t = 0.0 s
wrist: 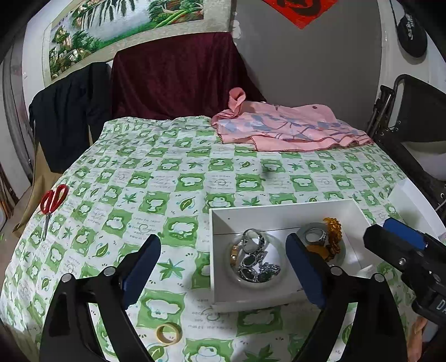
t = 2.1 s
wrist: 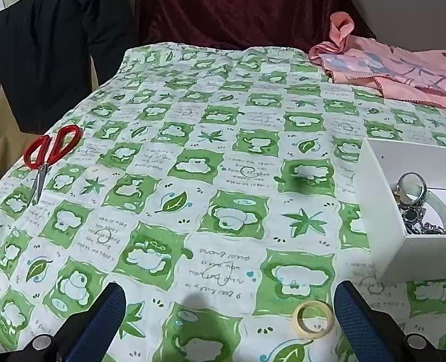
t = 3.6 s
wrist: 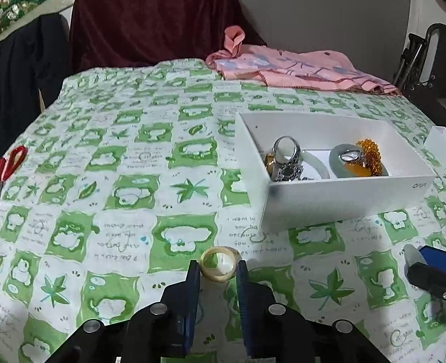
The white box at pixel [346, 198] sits 0.137 metres from the camera.
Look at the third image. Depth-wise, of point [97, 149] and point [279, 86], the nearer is point [97, 149].
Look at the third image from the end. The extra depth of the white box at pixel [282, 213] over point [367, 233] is 0.092 metres.
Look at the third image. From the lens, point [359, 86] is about 0.402 metres away.
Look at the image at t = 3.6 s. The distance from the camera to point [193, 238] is 0.143 metres.
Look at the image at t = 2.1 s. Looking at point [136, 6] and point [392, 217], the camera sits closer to point [392, 217].
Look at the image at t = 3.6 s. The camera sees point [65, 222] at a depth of 0.149 metres.
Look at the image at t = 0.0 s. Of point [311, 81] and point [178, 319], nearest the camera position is point [178, 319].
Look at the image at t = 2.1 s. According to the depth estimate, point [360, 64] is 0.403 metres from the camera.
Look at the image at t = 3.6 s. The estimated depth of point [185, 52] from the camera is 0.492 metres.
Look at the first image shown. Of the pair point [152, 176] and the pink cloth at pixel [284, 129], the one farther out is the pink cloth at pixel [284, 129].
